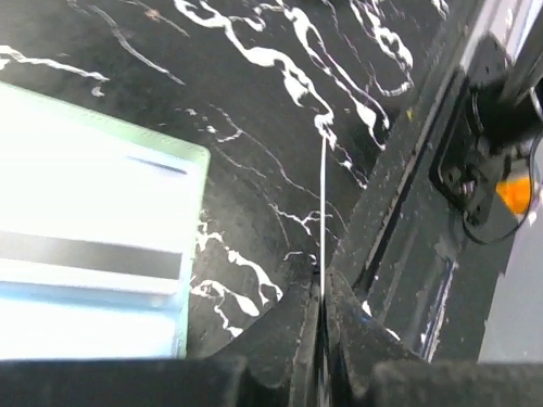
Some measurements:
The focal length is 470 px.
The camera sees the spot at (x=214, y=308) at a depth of 238 millimeters.
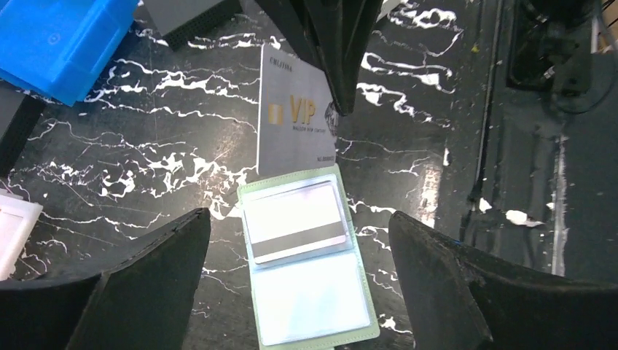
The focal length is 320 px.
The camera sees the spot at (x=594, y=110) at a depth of 293 millimeters.
